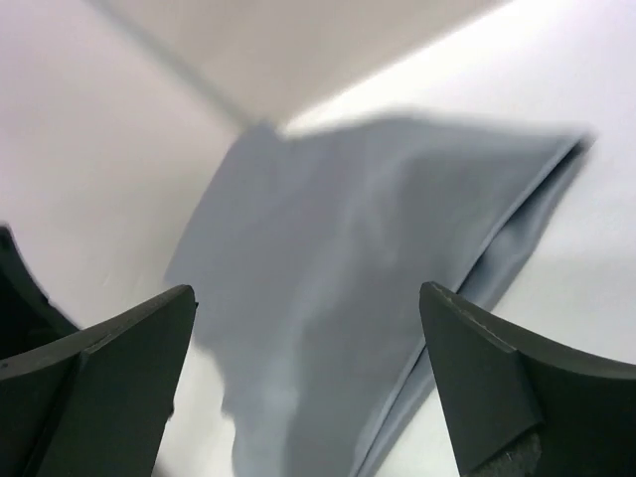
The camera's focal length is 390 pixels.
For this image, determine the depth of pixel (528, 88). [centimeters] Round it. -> ~38 cm
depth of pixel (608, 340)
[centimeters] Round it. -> ~24 cm
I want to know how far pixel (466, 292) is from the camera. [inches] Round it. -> ~13 in
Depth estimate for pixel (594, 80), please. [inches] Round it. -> ~13 in
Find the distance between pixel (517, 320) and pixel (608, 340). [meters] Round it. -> ~0.06 m
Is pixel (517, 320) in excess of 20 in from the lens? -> no
